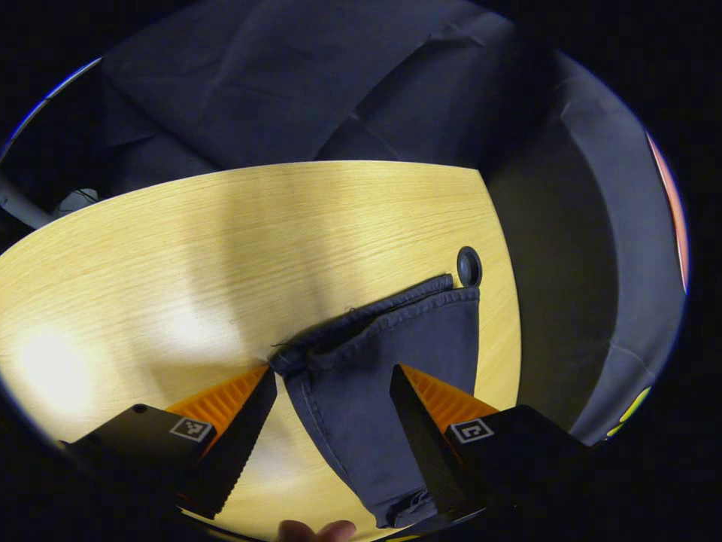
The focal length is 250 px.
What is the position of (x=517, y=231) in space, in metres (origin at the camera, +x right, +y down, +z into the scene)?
(0.256, -0.073, 0.328)

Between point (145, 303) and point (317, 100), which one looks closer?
point (145, 303)

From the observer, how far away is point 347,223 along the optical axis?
213 millimetres

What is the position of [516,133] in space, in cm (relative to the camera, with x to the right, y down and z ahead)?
(24.4, -23.7, 25.3)

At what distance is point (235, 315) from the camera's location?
0.500 ft

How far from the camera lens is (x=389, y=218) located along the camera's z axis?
242mm

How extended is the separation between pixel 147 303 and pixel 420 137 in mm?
517

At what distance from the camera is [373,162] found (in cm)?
24.2

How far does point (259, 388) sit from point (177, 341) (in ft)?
0.242

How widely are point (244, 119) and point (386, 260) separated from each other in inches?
20.26

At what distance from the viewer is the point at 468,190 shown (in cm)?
34.5

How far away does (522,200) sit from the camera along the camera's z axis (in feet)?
0.985

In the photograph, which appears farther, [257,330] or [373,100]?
[373,100]

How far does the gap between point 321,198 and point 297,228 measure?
41 millimetres

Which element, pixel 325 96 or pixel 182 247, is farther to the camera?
pixel 325 96

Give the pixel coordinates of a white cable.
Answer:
(22,210)

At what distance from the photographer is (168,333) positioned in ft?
0.403

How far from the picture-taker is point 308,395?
0.165 m
